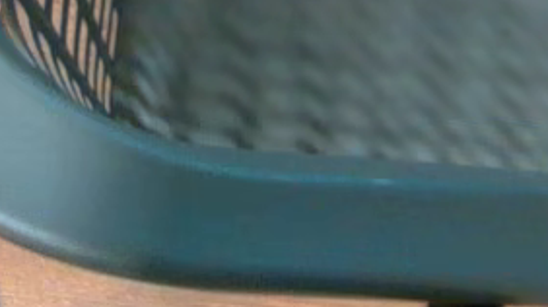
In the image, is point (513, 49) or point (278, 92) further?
point (513, 49)

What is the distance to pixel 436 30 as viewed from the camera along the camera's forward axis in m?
0.376

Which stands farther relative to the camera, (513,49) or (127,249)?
(513,49)

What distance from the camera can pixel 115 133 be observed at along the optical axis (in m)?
0.074

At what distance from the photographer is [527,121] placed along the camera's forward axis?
375 millimetres

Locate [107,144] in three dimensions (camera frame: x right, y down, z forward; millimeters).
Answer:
(-20, -1, 74)

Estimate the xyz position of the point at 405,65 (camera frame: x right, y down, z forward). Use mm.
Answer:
(72, -50, 367)

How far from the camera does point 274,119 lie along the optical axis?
344 millimetres

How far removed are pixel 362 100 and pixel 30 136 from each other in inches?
11.70

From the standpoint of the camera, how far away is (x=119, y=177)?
73 millimetres

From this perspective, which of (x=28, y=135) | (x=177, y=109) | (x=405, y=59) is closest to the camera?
(x=28, y=135)

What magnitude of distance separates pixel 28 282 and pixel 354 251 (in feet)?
0.939

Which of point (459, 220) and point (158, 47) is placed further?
point (158, 47)

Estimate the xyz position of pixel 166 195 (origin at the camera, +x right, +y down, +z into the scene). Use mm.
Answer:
(-13, 5, 74)

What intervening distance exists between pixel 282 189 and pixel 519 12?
13.90 inches

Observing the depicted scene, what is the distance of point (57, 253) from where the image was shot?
0.233 feet

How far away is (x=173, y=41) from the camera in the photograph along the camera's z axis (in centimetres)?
34.0

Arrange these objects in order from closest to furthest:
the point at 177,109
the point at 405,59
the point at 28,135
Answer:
the point at 28,135 → the point at 177,109 → the point at 405,59

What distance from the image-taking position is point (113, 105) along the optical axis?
12.80 inches

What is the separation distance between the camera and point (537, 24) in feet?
1.280

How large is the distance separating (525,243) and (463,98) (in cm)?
29.8

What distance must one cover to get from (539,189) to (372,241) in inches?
0.94

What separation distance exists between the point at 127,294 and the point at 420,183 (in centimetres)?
27.8
